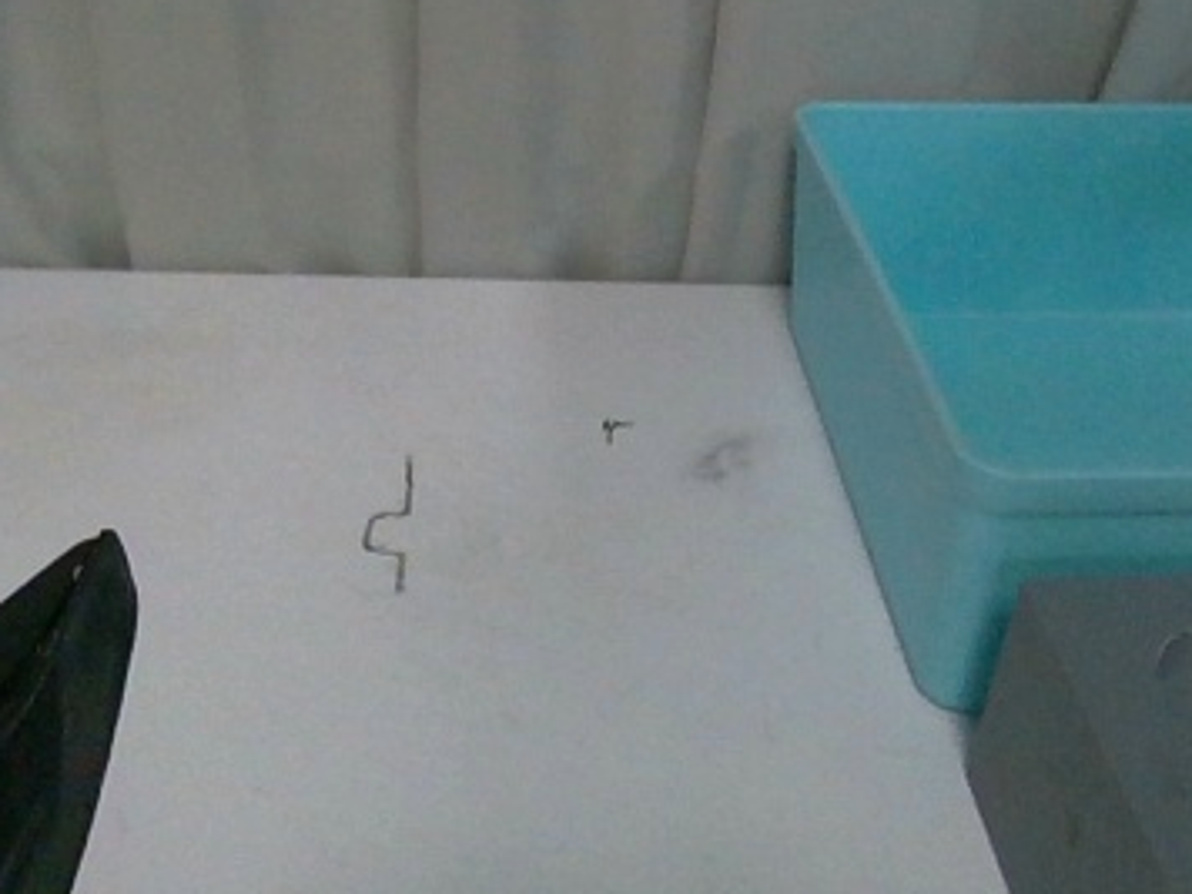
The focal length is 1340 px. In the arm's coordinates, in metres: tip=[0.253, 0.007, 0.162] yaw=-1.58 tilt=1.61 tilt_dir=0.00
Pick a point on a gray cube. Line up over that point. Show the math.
Gray cube: at (1106, 761)
Going straight down, the gripper lands: below the picture
Offset right in the picture ≈ 0.127 m
Offset up in the picture ≈ 0.134 m
Picture right, in the arm's axes = (cos(yaw), sin(yaw)) = (cos(-1.58), sin(-1.58)) = (-0.009, -1.000)
Picture up, in the arm's axes = (-sin(yaw), cos(yaw)) = (1.000, -0.009)
Move = offset right × picture right + offset up × picture up = 0.127 × (-0.009, -1.000) + 0.134 × (1.000, -0.009) = (0.133, -0.128) m
Goal = tip + move = (0.253, 0.007) + (0.133, -0.128) = (0.386, -0.121) m
Distance to move = √(0.133² + (-0.128)²) = 0.185 m
Lined up before moving (within 0.02 m)? 0.185 ≥ 0.02, so no
